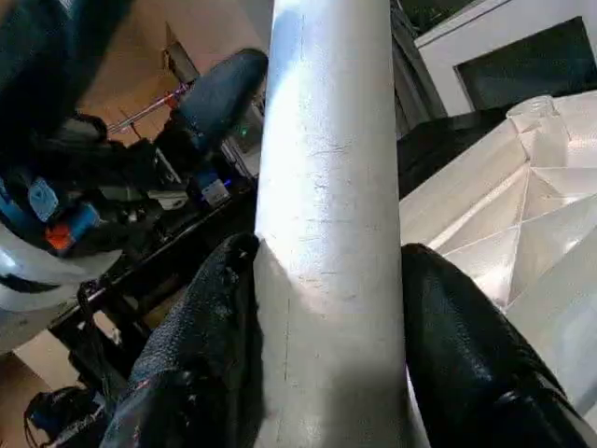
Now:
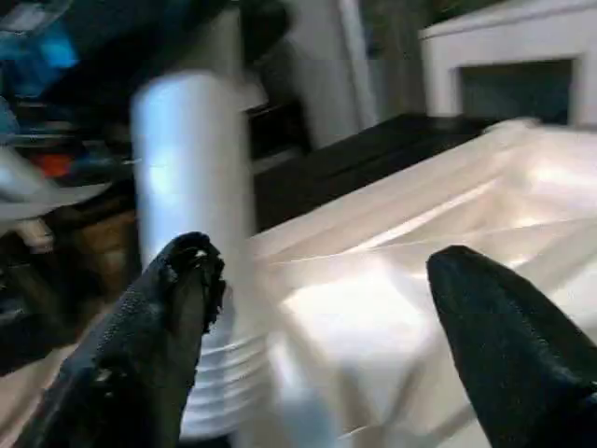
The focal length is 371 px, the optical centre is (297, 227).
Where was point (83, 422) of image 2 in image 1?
on the gripper
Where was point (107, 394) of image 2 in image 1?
on the gripper
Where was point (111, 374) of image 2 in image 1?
on the gripper
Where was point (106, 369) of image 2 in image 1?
on the gripper
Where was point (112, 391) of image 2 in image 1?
on the gripper
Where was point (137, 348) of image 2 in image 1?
on the gripper
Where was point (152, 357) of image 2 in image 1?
on the gripper
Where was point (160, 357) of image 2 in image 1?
on the gripper
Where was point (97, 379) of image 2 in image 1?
on the gripper
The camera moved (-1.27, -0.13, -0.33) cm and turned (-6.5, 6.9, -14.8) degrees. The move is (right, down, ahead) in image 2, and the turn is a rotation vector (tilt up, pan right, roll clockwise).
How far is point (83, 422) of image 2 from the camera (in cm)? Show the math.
Match in image 1: it moves with the camera, so can't triangulate
Depth by eye ≈ 4.8 cm
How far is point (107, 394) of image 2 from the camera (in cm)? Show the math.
Match in image 1: it moves with the camera, so can't triangulate
Depth by eye ≈ 5.1 cm
